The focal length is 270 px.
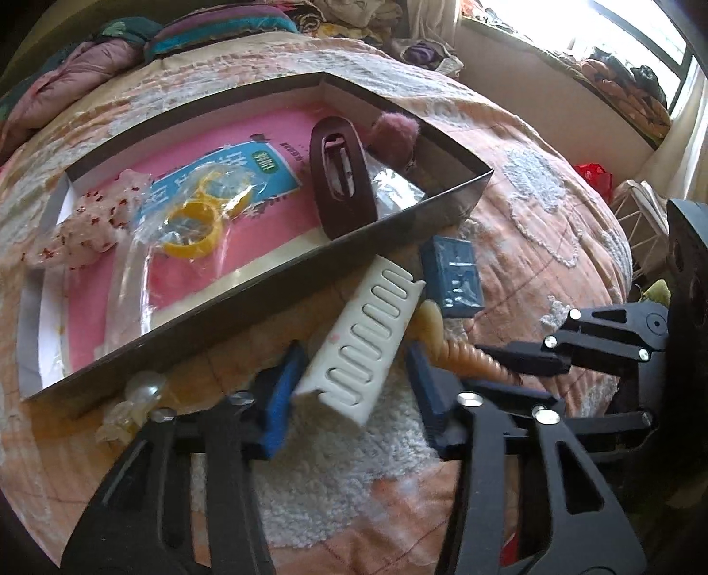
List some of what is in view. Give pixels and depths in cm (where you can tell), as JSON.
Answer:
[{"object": "window ledge", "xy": [576, 75]}, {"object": "clear bead ornament", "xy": [141, 394]}, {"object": "dark tray", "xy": [284, 288], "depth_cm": 10.7}, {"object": "maroon clip", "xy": [341, 181], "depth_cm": 14.6}, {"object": "blue box", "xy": [455, 277], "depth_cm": 13.0}, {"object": "pink pom-pom", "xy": [393, 137], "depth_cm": 16.9}]

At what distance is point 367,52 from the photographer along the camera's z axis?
48.2 cm

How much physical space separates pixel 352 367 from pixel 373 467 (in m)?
0.05

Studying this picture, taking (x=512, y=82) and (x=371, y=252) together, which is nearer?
(x=371, y=252)

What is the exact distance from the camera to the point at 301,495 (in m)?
0.09

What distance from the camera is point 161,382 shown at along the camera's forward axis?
0.09 m

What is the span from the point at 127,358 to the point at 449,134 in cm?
31.4

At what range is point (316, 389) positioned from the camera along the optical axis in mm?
86

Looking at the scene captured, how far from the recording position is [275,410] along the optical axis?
7.4 cm

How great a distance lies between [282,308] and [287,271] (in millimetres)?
33

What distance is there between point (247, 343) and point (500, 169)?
0.884ft

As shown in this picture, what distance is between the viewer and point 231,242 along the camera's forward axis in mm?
141

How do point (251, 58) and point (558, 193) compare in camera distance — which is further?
point (251, 58)

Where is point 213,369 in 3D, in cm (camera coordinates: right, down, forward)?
(-6.4, 4.0, 11.0)

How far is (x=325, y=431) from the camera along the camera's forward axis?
0.351ft

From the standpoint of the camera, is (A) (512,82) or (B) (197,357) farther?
(A) (512,82)

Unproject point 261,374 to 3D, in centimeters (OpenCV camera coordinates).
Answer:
(-3.3, 3.3, 9.0)

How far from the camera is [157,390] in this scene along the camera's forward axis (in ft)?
0.27
